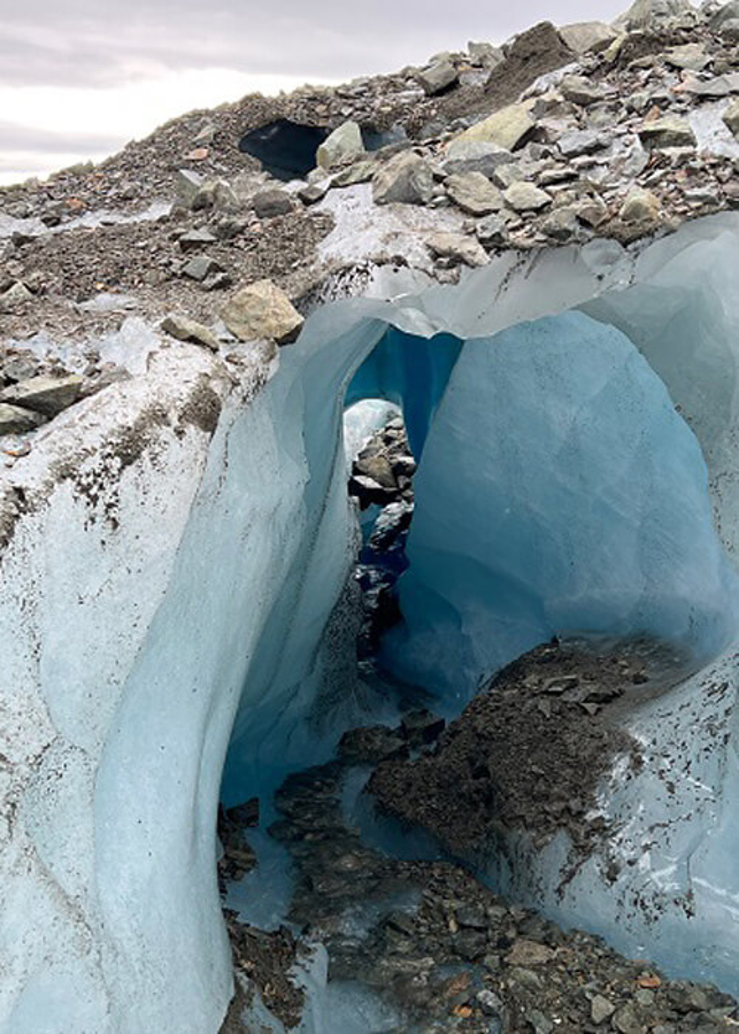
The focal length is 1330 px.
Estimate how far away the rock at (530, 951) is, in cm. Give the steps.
Edges: (508, 952), (556, 955)
Physical size ≈ 22.2 cm
Apparent size = √((556 - 508)² + (955 - 952)²) = 48 px
Distance from the camera = focal length × physical size / apparent size = 1330 × 22.2 / 48 = 615.1 cm
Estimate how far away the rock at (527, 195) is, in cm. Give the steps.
Edges: (503, 198), (549, 195)
Physical size ≈ 21.8 cm
Apparent size = √((549 - 503)² + (198 - 195)²) = 46 px
Distance from the camera = focal length × physical size / apparent size = 1330 × 21.8 / 46 = 630.3 cm
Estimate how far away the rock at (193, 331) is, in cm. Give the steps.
Edges: (163, 319), (219, 348)
Physical size ≈ 26.3 cm
Apparent size = √((219 - 163)² + (348 - 319)²) = 63 px
Distance from the camera = focal length × physical size / apparent size = 1330 × 26.3 / 63 = 555.2 cm
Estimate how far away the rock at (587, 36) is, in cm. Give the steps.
Edges: (564, 42), (616, 31)
Physical size ≈ 33.0 cm
Apparent size = √((616 - 564)² + (42 - 31)²) = 53 px
Distance from the camera = focal length × physical size / apparent size = 1330 × 33.0 / 53 = 828.1 cm
